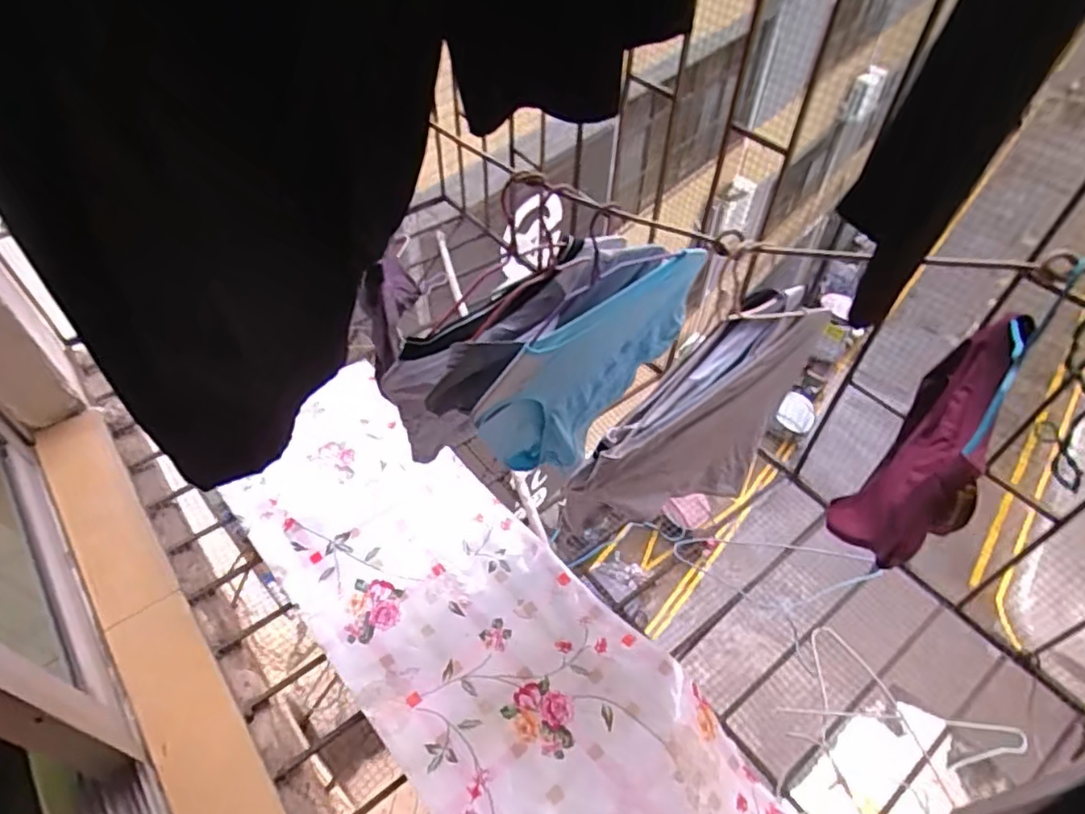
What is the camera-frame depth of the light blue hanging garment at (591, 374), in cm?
89.2
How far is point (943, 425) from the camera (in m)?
0.663
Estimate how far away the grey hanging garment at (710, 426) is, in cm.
84.5
